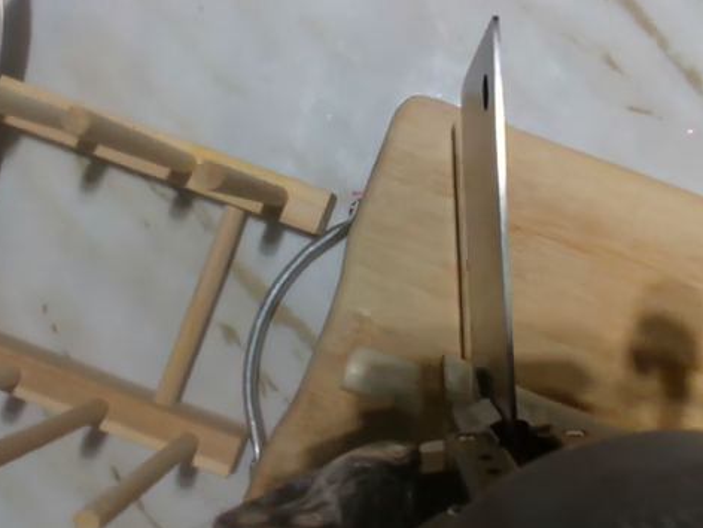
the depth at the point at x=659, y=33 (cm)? Roughly 29.9cm from the viewpoint.
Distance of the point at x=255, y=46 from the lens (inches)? It's 12.3in away.
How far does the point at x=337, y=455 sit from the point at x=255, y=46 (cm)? Around 18.8cm, point to point.
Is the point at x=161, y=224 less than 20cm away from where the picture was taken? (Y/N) N
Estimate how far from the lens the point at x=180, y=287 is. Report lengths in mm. Depth: 318mm.
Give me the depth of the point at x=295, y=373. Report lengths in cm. About 31.3cm from the camera.
